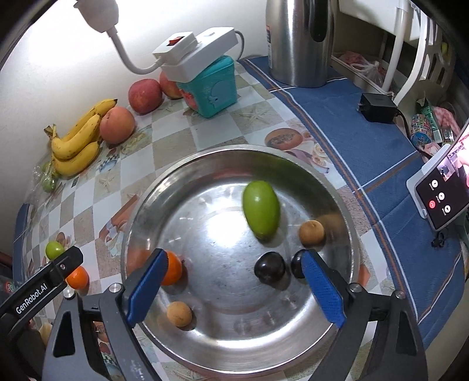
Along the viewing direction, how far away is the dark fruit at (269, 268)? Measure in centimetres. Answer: ~14.6 centimetres
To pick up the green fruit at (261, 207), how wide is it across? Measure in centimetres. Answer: ~3.4 centimetres
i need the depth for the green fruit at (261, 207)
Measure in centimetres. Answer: ~16.0 centimetres
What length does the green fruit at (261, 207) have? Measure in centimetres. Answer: ~5.5 centimetres
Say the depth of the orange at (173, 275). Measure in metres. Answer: ~0.155 metres
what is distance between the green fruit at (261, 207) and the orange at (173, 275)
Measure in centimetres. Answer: ~10.6 centimetres
